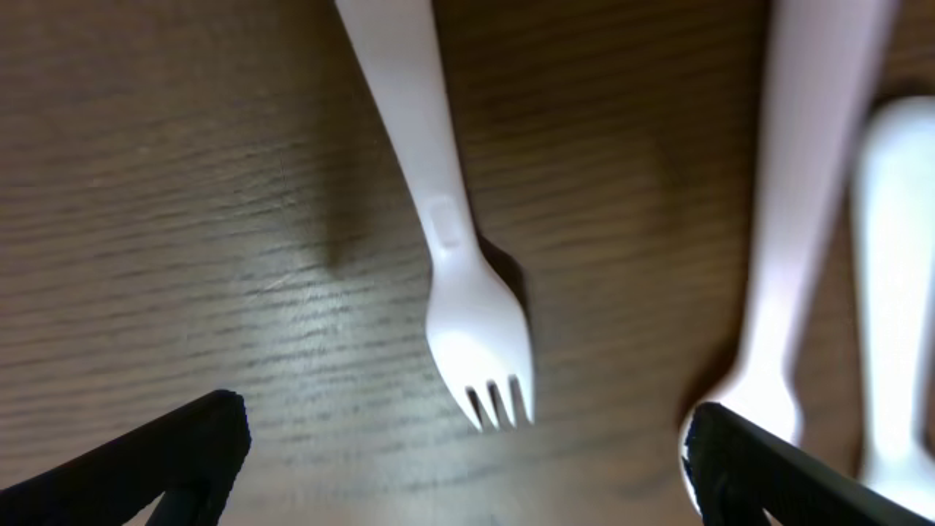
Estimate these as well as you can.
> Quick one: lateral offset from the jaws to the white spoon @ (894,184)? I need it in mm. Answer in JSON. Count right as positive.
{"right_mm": 111}
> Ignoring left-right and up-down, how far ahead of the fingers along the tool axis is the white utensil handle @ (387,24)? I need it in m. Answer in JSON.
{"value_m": 0.048}
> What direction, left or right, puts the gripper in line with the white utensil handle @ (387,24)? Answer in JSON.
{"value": "left"}
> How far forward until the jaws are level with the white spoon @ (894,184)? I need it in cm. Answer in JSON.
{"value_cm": 4.8}
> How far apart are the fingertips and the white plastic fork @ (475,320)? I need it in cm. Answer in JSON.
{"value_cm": 3.8}
